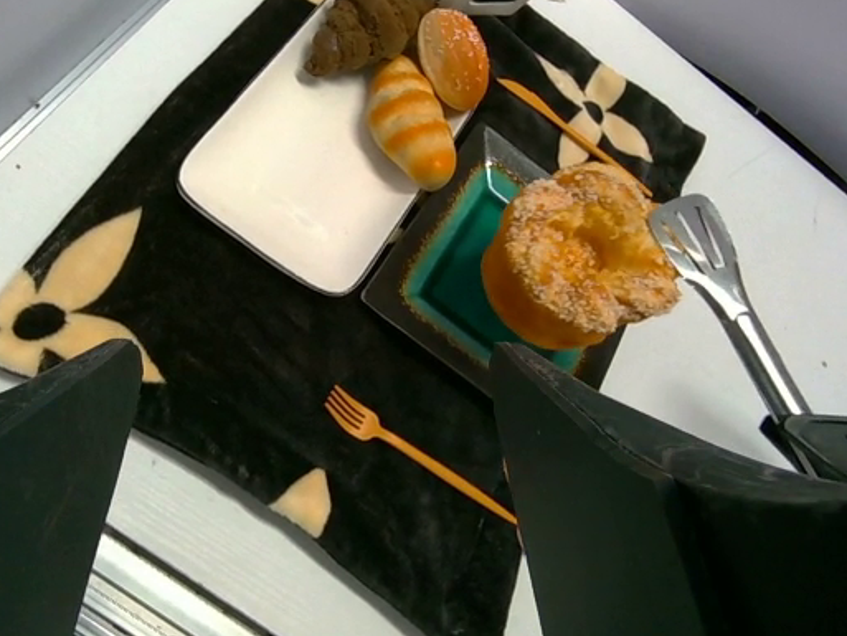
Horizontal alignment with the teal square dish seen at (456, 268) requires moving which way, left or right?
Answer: Going by the photo, right.
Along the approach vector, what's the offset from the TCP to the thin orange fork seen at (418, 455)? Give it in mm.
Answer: Estimated 122 mm.
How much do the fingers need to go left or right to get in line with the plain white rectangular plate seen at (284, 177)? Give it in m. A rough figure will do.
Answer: About 0.04 m left.
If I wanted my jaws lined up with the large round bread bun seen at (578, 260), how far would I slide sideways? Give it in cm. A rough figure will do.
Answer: My estimate is 16 cm right.
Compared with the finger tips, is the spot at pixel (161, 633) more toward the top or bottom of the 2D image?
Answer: The spot at pixel (161, 633) is nearer the bottom of the 2D image than the finger tips.
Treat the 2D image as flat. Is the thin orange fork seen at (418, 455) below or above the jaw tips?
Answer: The thin orange fork seen at (418, 455) appears below the jaw tips in the 2D image.
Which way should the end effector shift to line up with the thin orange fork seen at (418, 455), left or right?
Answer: My answer: right.
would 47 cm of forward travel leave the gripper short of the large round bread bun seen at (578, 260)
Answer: No
